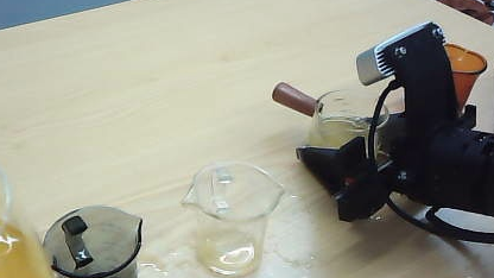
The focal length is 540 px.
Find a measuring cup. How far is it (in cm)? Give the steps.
Position in the image: (232, 197)
Edges: (208, 267), (244, 163)
Span in the image = sqrt((244 - 208)^2 + (267 - 163)^2) = 110 px
True span: about 8.3 cm
Distance from the camera = focal length * true span / span in the image = 540 * 8.3 / 110 = 40.7 cm
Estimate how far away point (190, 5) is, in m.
0.724
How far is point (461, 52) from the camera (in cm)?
51.9
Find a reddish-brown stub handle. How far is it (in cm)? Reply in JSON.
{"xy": [287, 94], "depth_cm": 49.0}
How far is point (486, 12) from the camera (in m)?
2.417
